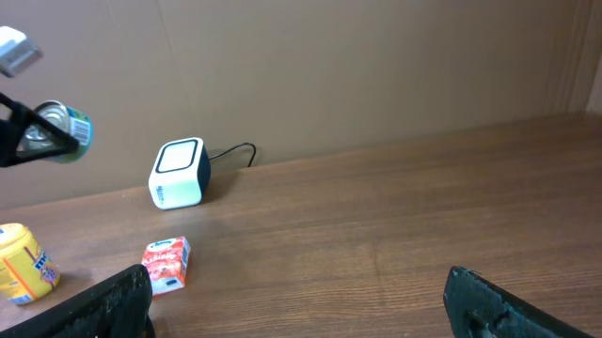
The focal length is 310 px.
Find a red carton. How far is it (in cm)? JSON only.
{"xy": [166, 253], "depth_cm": 37.7}
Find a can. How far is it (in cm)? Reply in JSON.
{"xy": [30, 276], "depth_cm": 37.7}
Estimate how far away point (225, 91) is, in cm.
59.5
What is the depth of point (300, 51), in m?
0.56
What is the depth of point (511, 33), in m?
0.55
